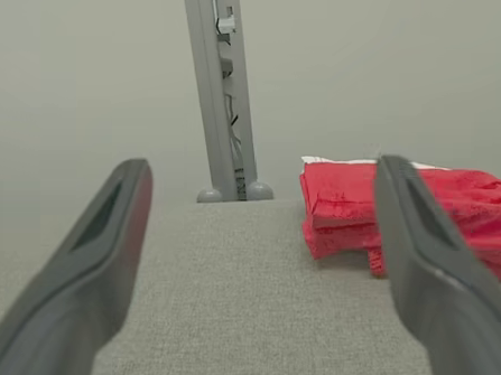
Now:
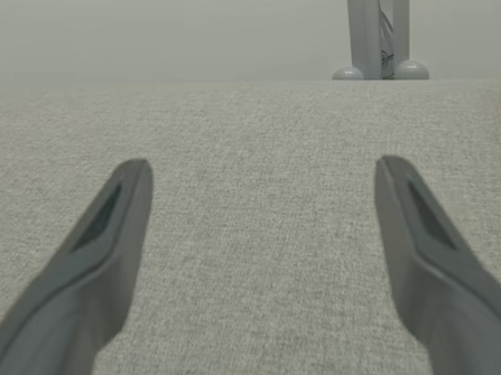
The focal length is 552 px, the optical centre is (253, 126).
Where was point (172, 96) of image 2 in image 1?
[59, 221]
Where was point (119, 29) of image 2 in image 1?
[12, 163]
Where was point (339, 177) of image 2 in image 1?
[172, 271]
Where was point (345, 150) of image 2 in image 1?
[180, 253]
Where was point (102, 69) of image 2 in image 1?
out of view
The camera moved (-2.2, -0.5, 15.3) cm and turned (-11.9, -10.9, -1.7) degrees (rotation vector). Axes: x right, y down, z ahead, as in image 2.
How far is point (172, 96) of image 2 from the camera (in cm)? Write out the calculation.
In image 1: (59, 221)
Lens distortion: small
Without the rotation = (59, 221) rotated by (11.9, 10.9, 1.7) degrees = (172, 99)
Parallax in y = 99 - 96 = 3 px, too small to triangulate
Depth by eye: about 37.8 cm
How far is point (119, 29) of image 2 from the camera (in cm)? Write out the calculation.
In image 1: (12, 163)
Lens distortion: small
Without the rotation = (12, 163) rotated by (11.9, 10.9, 1.7) degrees = (128, 43)
Parallax in y = 43 - 29 = 14 px
Pixels from centre = 43 - 126 = -83 px
Depth = (focal length * move down - pixels from centre * move ahead) / parallax = (552 * (-0.5) - (-83) * 15.3) / 14 = (-276 - (-1269.9)) / 14 = 993.9 / 14 = 71.0 cm
